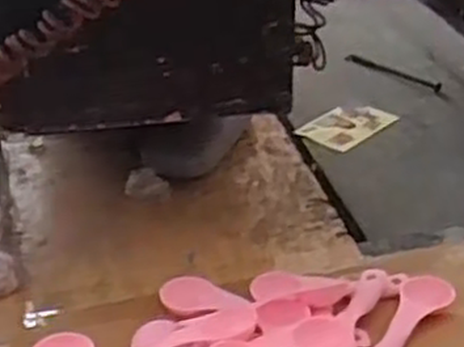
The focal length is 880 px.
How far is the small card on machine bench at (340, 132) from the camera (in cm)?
83.9
